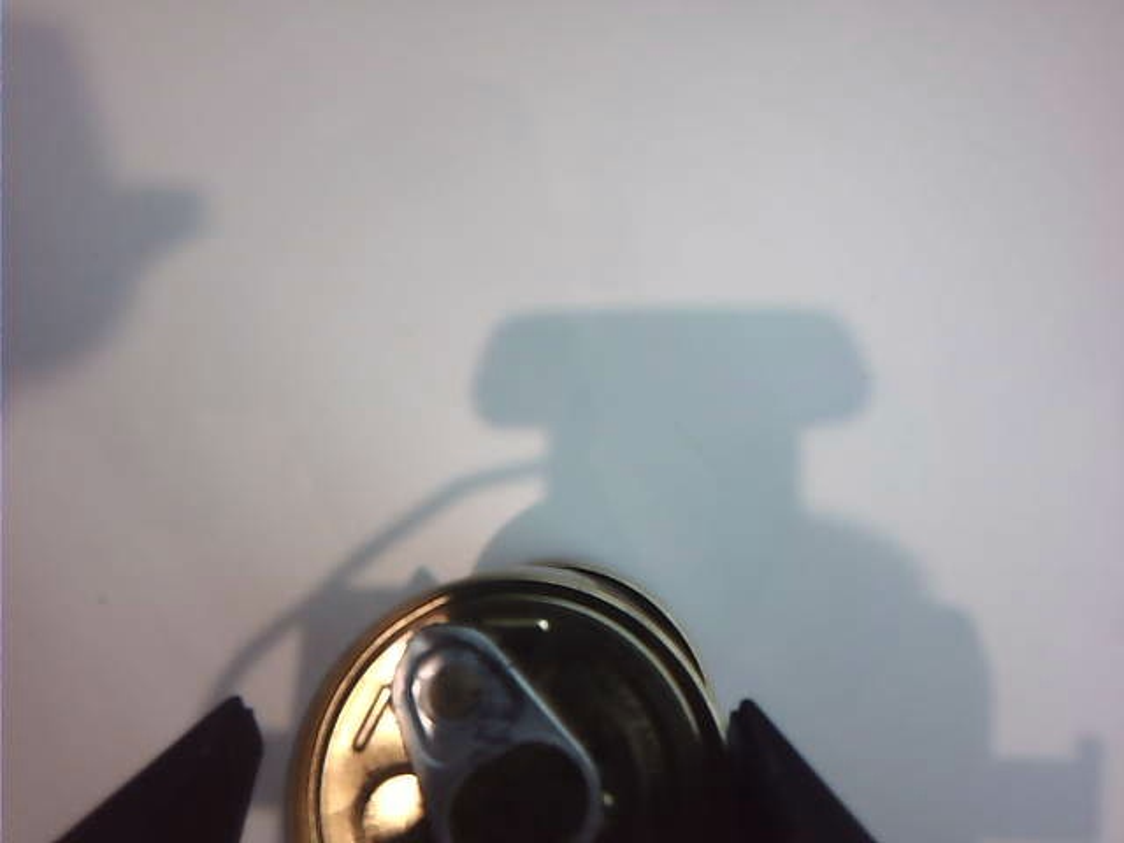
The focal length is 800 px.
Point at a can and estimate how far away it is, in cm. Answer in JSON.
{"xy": [606, 668], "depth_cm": 9.7}
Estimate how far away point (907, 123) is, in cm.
17.7
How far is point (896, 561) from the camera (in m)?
0.166
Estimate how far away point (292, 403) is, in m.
0.183
